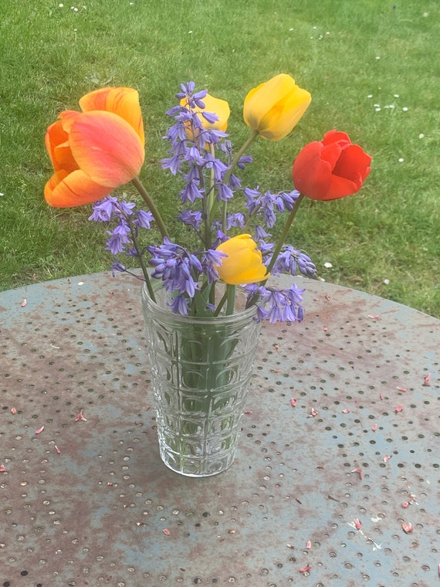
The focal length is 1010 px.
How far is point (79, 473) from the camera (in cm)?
116.2
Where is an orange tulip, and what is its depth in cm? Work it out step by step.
Pixel: (95, 147)
Endpoints: (56, 206), (132, 89)
Size in pixels = √((132 - 56)² + (206 - 89)²) = 140 px
Actual size ≈ 12.7 cm
Depth = focal length · actual size / size in pixels = 1010 · 12.7 / 140 = 91.6 cm
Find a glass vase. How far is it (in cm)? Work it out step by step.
Pixel: (199, 383)
Endpoints: (196, 318), (202, 476)
Size in pixels = √((202 - 196)² + (476 - 318)²) = 158 px
Actual size ≈ 17.4 cm
Depth = focal length · actual size / size in pixels = 1010 · 17.4 / 158 = 111.2 cm
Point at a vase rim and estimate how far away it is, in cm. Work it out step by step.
Pixel: (195, 318)
Endpoints: (142, 298), (253, 317)
Size in pixels = √((253 - 142)² + (317 - 298)²) = 113 px
Actual size ≈ 11.7 cm
Depth = focal length · actual size / size in pixels = 1010 · 11.7 / 113 = 104.6 cm
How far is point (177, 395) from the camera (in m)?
1.119
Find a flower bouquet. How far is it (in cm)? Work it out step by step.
Pixel: (221, 232)
Endpoints: (190, 83), (214, 473)
Size in pixels = √((214 - 190)² + (473 - 83)²) = 391 px
Actual size ≈ 39.9 cm
Depth = focal length · actual size / size in pixels = 1010 · 39.9 / 391 = 103.1 cm
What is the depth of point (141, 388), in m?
1.301
